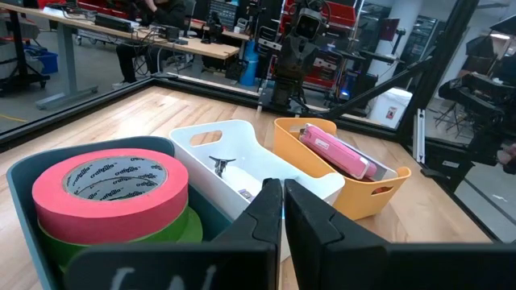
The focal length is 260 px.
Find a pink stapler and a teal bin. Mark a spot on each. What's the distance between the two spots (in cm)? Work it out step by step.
Pink stapler: at (321, 142), depth: about 43.9 cm
Teal bin: at (29, 167), depth: about 21.6 cm
Gap across the image: about 29.7 cm
Depth gap = 43.9 - 21.6 = 22.3 cm
Total distance = sqrt(gap across the image^2 + depth gap^2) = sqrt(29.7^2 + 22.3^2) = 37.1 cm
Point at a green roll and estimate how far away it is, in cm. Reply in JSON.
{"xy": [183, 230], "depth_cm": 23.8}
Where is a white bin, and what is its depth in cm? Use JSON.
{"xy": [391, 104], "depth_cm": 343.6}
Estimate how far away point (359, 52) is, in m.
4.011
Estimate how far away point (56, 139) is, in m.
0.403
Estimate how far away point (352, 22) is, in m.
4.158
